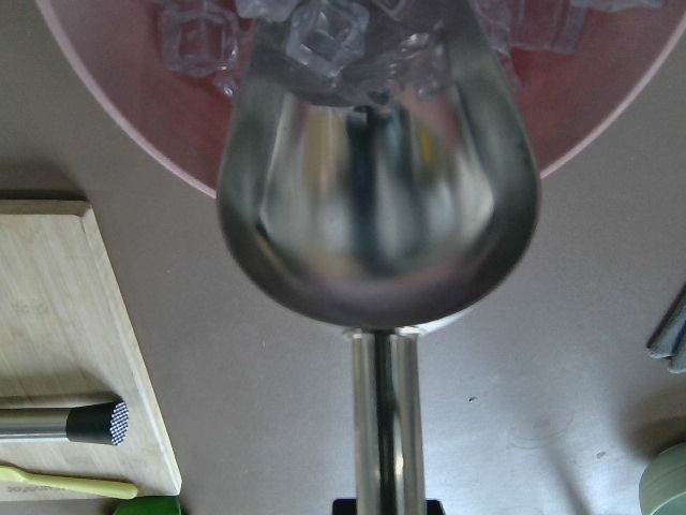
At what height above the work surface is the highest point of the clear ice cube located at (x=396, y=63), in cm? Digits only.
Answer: 11.4
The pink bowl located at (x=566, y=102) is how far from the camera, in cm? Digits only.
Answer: 19.3
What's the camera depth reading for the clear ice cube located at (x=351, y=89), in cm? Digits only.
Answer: 14.0
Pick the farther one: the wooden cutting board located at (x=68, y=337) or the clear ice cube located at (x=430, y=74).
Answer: wooden cutting board
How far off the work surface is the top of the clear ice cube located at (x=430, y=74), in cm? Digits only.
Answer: 11.9
